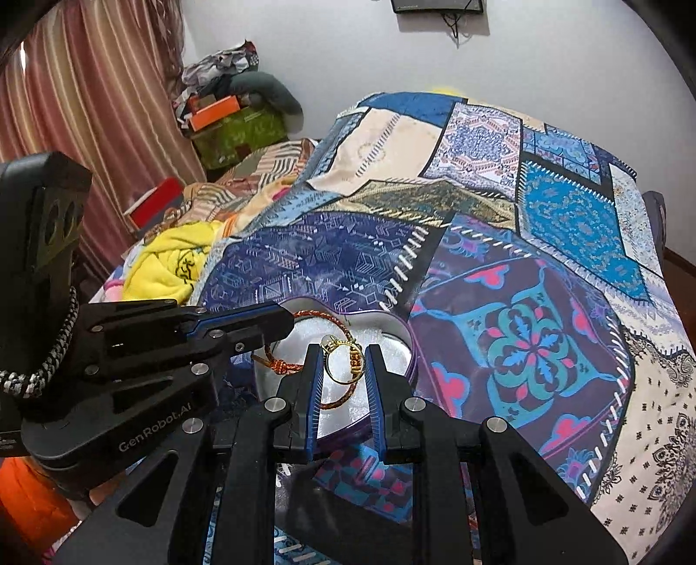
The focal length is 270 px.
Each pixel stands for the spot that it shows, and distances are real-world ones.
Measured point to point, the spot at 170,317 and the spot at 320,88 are 1594 millimetres apart.
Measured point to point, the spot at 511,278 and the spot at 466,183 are 271 millimetres apart.
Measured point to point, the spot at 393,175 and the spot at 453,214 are 212 millimetres apart.
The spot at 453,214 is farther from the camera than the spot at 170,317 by 125 millimetres.
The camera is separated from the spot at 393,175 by 422 millimetres.
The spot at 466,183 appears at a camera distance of 377 millimetres.
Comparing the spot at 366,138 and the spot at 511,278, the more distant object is the spot at 366,138.
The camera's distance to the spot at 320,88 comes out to 1226 millimetres.
